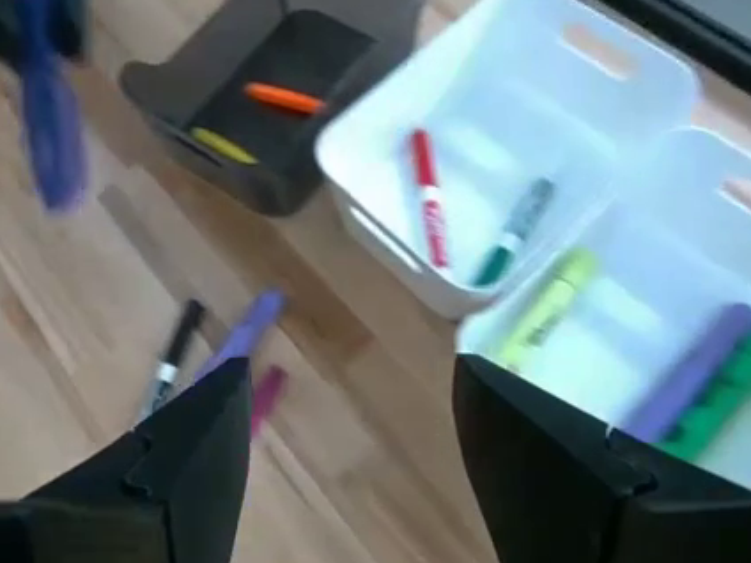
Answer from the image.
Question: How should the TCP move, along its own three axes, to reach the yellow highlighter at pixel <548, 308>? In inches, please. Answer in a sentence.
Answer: Move the gripper 5 inches to the right, 3 inches down and 9 inches forward.

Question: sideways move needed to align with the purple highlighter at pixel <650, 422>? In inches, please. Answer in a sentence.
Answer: Relative to the jaws, the side-to-side position of the purple highlighter at pixel <650, 422> is 7 inches to the right.

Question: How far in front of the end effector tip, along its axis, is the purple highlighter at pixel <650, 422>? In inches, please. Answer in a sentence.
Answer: Looking down the gripper's axis, the fingertips are behind the purple highlighter at pixel <650, 422> by 7 inches.

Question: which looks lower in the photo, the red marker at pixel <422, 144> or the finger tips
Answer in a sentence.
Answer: In the photo, the finger tips appear lower than the red marker at pixel <422, 144>.

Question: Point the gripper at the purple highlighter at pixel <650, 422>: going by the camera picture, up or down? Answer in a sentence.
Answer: In the gripper's camera frame, the direction toward the purple highlighter at pixel <650, 422> is down.

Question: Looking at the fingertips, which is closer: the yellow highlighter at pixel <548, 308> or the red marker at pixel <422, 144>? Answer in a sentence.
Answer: Relative to the fingertips, the closer of the yellow highlighter at pixel <548, 308> and the red marker at pixel <422, 144> is the yellow highlighter.

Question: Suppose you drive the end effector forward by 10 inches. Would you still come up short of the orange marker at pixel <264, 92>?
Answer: yes

